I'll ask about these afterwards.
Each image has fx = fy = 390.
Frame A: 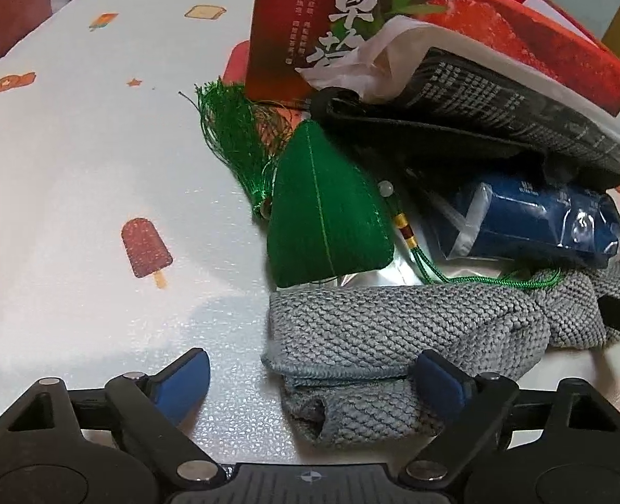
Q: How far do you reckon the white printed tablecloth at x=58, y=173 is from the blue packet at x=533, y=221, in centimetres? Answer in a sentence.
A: It's about 26.5 cm.
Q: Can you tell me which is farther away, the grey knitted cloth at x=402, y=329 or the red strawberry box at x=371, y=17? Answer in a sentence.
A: The red strawberry box is more distant.
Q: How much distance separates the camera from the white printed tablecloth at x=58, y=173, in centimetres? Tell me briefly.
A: Close to 19.4 cm.
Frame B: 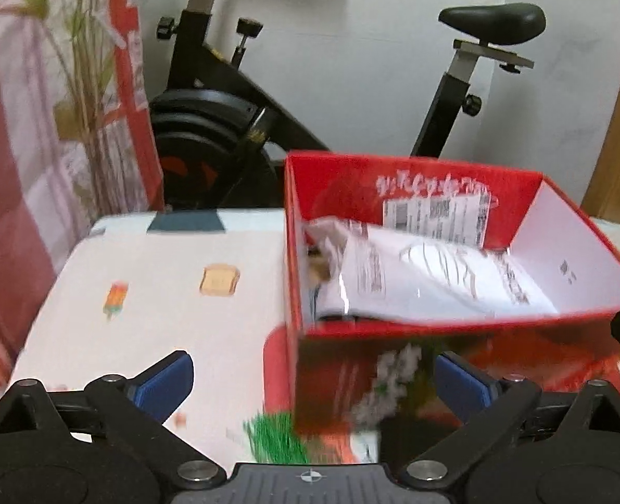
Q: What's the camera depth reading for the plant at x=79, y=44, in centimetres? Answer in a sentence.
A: That's 36.7 cm.
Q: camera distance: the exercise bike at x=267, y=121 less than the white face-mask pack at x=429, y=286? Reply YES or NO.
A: NO
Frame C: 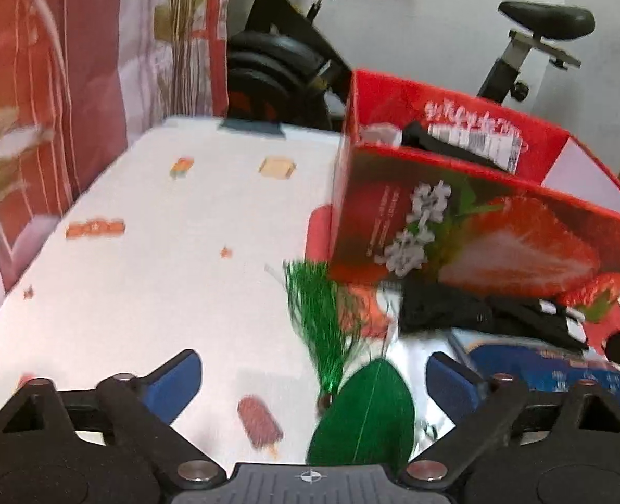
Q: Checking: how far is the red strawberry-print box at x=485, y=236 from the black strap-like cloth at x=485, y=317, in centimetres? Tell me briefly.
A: About 6.0 cm, straight-line.
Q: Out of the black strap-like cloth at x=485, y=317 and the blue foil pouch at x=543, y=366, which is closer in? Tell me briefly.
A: Closer: the blue foil pouch
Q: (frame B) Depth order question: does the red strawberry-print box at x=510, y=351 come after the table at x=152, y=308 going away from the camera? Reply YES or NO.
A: NO
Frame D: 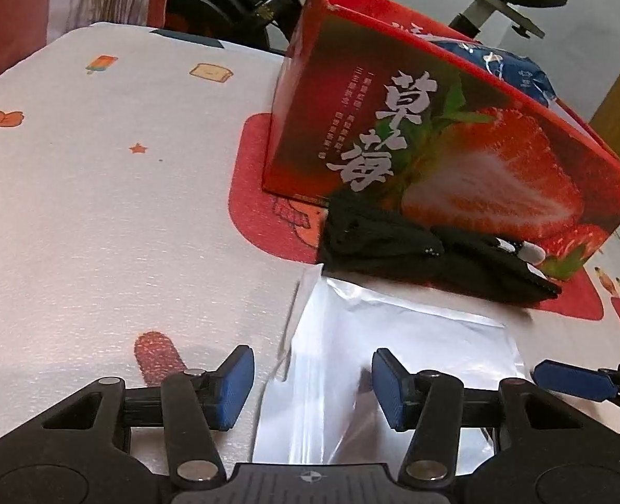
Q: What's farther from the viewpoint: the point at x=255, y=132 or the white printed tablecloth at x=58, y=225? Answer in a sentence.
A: That would be the point at x=255, y=132.
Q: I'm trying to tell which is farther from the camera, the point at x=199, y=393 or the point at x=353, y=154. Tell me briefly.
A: Probably the point at x=353, y=154.
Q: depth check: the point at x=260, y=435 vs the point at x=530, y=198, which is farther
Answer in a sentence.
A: The farther one is the point at x=530, y=198.
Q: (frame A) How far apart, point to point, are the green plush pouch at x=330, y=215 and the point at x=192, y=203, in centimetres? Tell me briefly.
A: About 8.3 cm apart.
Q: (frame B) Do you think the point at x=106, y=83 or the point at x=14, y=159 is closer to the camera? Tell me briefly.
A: The point at x=14, y=159, it seems.
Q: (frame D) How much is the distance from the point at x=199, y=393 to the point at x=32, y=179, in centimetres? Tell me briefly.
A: approx 18.2 cm
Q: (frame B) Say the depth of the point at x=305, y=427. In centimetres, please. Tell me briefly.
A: 26.0 cm from the camera.
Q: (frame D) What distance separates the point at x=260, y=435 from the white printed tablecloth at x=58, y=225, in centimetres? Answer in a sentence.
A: It comes to 14.5 cm.
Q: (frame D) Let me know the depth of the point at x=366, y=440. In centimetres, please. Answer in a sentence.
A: The depth is 14.1 cm.
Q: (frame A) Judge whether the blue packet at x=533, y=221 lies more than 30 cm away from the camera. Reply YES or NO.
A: NO
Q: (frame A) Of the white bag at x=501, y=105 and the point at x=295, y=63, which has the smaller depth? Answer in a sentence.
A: The white bag at x=501, y=105 is nearer.
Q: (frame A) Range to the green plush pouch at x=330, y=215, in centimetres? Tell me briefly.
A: 15.5 cm, roughly.
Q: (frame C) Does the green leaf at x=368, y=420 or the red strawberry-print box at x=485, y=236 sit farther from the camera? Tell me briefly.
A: Looks like the red strawberry-print box.
